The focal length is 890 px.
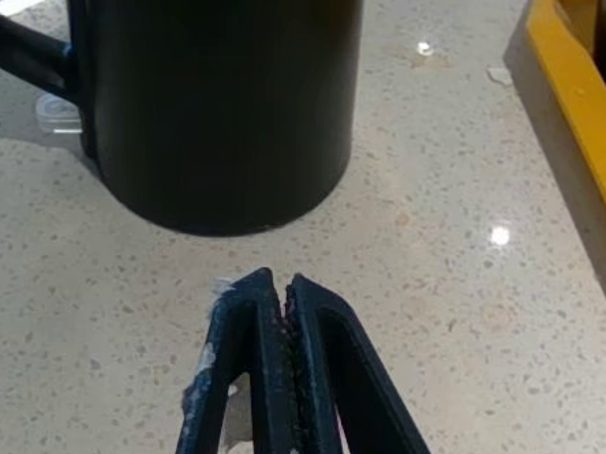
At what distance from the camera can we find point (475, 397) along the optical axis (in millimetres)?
382

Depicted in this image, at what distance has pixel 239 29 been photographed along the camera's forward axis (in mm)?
342

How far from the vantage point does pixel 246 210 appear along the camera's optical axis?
0.414 m

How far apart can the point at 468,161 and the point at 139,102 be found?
183 mm

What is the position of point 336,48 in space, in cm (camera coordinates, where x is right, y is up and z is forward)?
(1.2, 7.3, 37.9)

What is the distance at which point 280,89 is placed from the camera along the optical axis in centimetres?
37.1

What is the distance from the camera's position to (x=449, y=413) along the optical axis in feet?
1.232

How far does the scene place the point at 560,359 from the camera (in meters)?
0.398

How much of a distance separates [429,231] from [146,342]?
149mm

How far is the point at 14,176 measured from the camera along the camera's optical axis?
17.27 inches

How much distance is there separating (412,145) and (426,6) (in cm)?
11.6

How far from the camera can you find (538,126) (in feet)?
1.617

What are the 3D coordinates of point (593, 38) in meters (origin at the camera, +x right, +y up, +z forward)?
(0.158, 0.102, 0.527)

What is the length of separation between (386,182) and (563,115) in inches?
4.32

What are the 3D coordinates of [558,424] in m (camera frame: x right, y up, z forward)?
(0.107, -0.084, 0.377)

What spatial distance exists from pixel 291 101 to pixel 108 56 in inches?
3.06

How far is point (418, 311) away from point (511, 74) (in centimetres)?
17.6

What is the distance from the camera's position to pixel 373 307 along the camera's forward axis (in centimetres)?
40.9
